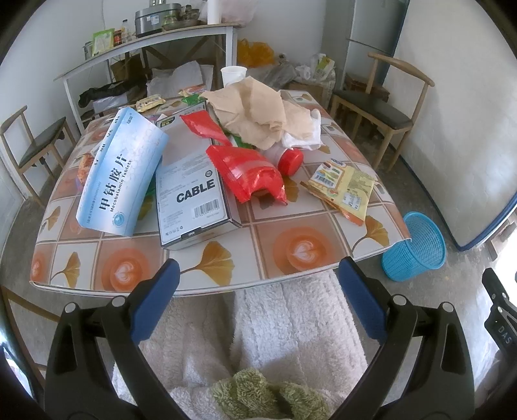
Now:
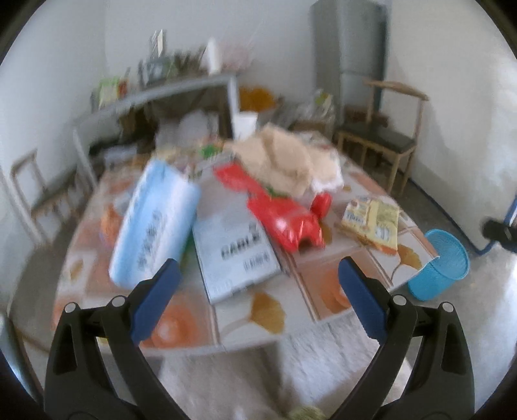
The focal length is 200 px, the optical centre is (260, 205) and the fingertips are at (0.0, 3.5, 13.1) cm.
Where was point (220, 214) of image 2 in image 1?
[182, 160]
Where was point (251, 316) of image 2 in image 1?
[201, 264]
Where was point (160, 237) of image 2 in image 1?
[122, 180]
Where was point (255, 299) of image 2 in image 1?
[207, 248]
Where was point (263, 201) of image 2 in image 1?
[223, 148]
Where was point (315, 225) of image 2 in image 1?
[276, 179]
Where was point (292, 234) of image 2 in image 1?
[245, 183]
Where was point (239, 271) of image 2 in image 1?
[190, 217]
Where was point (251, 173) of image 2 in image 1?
[220, 122]
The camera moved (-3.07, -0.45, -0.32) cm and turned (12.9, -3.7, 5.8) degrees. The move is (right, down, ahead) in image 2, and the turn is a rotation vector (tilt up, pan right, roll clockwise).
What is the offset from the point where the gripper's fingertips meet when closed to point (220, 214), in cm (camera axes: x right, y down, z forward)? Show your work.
Match in image 1: (182, 160)
Lens distortion: too large to triangulate
Depth ≈ 21.6 cm
Right of the camera = (x - centre x) · depth / focal length = (220 - 260) · 21.6 / 200 = -4.3 cm
Down from the camera = (y - centre y) · depth / focal length = (214 - 205) · 21.6 / 200 = 1.0 cm
From the fingertips = (right, down, depth) - fingertips = (-4.3, 1.0, 21.6) - (0.0, 3.5, 13.1) = (-4.3, -2.5, 8.5) cm
Between the fingers? no
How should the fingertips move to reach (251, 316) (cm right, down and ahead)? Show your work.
Match in image 1: (201, 264)
Lens distortion: too large to triangulate
Depth ≈ 17.2 cm
Right of the camera ≈ -0.8 cm
Down from the camera ≈ 10.7 cm
From the fingertips = (right, down, depth) - fingertips = (-0.8, 10.7, 17.2) - (0.0, 3.5, 13.1) = (-0.8, 7.2, 4.1) cm
Between the fingers? no
